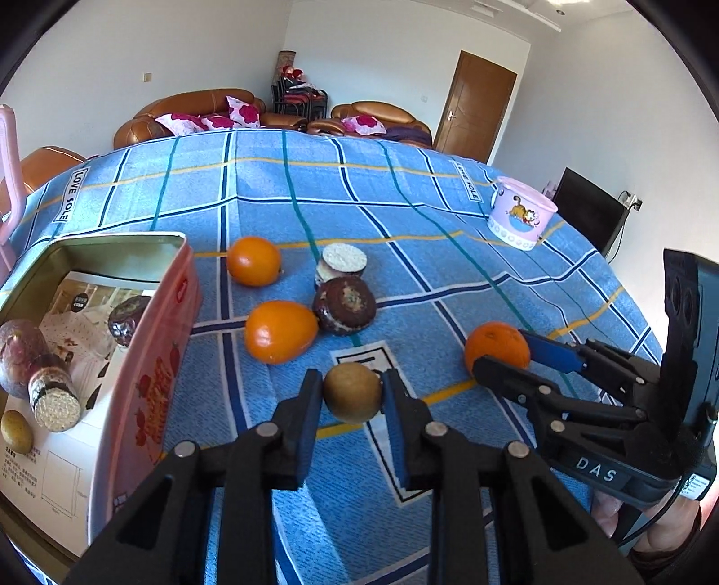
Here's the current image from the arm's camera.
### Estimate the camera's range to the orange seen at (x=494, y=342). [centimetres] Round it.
15 cm

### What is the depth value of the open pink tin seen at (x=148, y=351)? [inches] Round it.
4 in

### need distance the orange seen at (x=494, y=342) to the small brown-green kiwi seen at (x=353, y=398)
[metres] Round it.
0.10 m

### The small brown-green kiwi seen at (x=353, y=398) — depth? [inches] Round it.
4 in

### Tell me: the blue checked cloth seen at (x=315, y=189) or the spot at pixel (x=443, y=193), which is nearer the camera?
the blue checked cloth seen at (x=315, y=189)

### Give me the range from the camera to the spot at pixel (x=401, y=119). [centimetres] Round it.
296 cm

